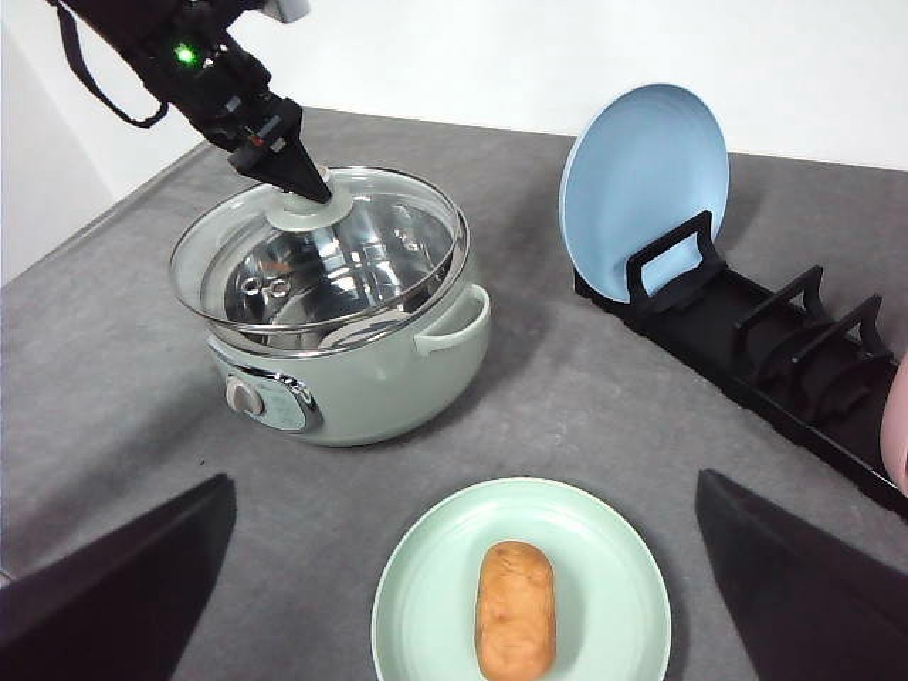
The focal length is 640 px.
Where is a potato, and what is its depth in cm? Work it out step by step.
Location: (514, 606)
Edges: (475, 610), (555, 610)
Span in pixels = 555 - 475 = 80 px
True span: about 5.1 cm
Depth = focal length * true span / span in pixels = 640 * 5.1 / 80 = 40.8 cm
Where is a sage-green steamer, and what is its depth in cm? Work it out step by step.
Location: (383, 389)
Edges: (209, 347), (467, 268)
Span in pixels = sqrt((467 - 209)^2 + (347 - 268)^2) = 270 px
True span: about 22.0 cm
Depth = focal length * true span / span in pixels = 640 * 22.0 / 270 = 52.1 cm
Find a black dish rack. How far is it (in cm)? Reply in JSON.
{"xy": [766, 341], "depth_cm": 57.0}
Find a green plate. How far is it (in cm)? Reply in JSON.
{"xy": [424, 595], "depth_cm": 46.7}
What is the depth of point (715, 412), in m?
0.548
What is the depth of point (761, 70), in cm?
73.8
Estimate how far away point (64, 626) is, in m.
0.077
